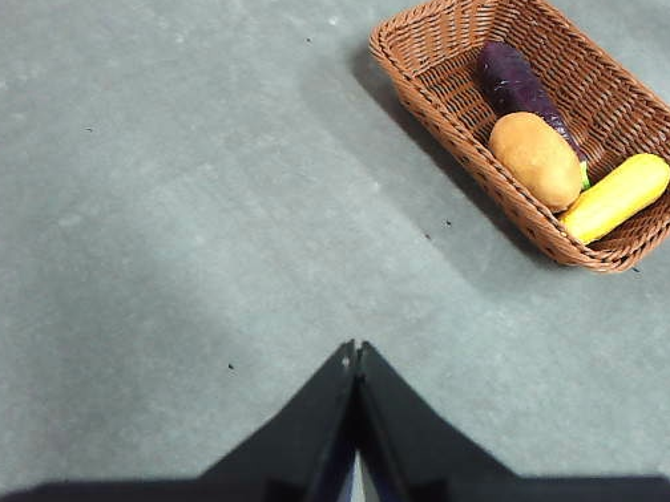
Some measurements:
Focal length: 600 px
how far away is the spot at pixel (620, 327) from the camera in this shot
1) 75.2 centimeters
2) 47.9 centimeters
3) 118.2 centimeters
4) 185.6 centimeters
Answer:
2) 47.9 centimeters
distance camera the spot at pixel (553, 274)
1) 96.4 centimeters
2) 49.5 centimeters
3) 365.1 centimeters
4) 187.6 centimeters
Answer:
2) 49.5 centimeters
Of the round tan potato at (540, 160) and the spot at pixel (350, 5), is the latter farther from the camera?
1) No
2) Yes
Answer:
2) Yes
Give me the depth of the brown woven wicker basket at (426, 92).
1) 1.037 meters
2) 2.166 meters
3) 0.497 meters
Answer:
3) 0.497 meters
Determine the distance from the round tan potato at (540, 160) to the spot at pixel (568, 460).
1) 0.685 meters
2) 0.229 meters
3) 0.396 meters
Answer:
2) 0.229 meters
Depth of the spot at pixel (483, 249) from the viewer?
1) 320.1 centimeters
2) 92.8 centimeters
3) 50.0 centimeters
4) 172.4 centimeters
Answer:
3) 50.0 centimeters
